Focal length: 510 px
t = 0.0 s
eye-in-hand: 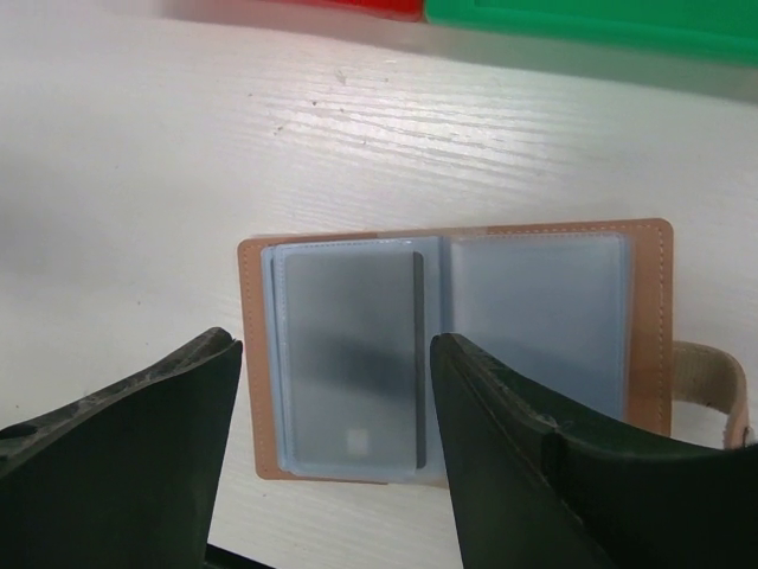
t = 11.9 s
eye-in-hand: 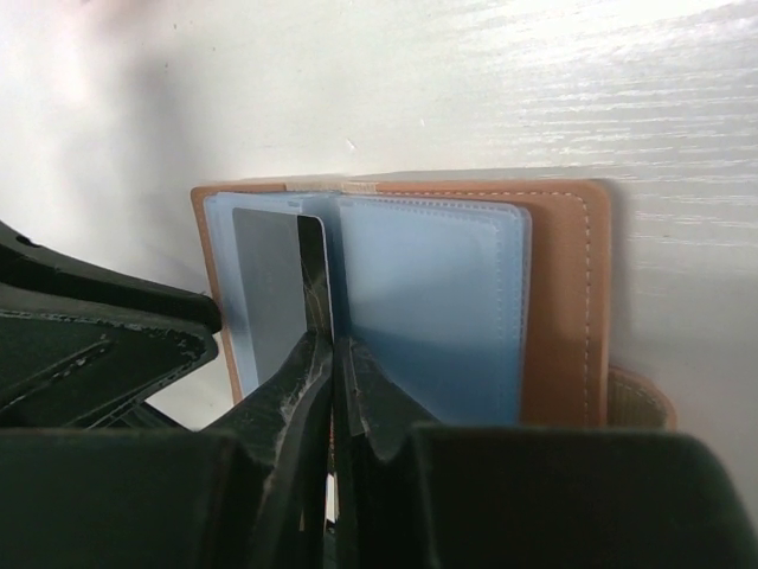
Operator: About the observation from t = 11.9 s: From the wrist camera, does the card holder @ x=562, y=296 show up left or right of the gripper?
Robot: right
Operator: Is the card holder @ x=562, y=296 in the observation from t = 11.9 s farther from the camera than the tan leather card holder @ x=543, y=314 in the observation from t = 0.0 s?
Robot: no
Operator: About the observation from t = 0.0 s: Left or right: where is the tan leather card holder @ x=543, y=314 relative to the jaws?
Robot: right
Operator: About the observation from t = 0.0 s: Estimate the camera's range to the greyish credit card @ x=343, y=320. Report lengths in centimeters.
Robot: 18.9
